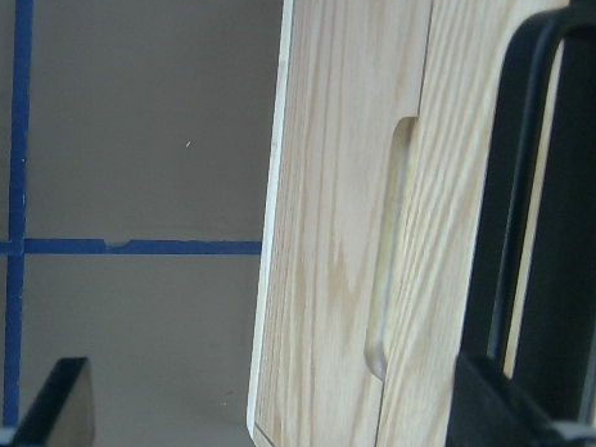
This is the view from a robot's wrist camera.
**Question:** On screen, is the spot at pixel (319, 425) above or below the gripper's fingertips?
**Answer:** below

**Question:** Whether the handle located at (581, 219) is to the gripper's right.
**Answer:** yes

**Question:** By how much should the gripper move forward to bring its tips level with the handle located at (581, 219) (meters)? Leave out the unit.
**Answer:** 0.011

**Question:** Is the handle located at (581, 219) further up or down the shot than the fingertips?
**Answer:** up

